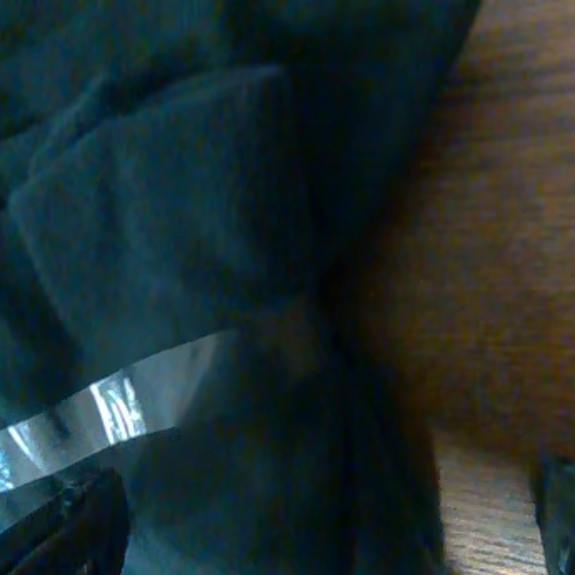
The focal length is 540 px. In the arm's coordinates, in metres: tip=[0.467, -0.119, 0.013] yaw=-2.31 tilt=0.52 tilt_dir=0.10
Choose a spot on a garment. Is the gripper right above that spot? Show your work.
Garment: at (152, 149)
Going straight down, the gripper lands at: (307, 496)
Gap right in the picture ≈ -0.026 m
Gap up in the picture ≈ 0.060 m
Picture right, in the arm's axes = (cos(yaw), sin(yaw)) = (cos(-2.31), sin(-2.31)) = (-0.674, -0.739)
Picture up, in the arm's axes = (-sin(yaw), cos(yaw)) = (0.739, -0.674)
Move = gap right × picture right + gap up × picture up = -0.026 × (-0.674, -0.739) + 0.060 × (0.739, -0.674) = (0.062, -0.021) m
New position = tip + move = (0.467, -0.119) + (0.062, -0.021) = (0.529, -0.140) m
Distance to move = √(0.062² + (-0.021)²) = 0.065 m
Lined up (within 0.02 m)? 0.065 ≥ 0.02, so no
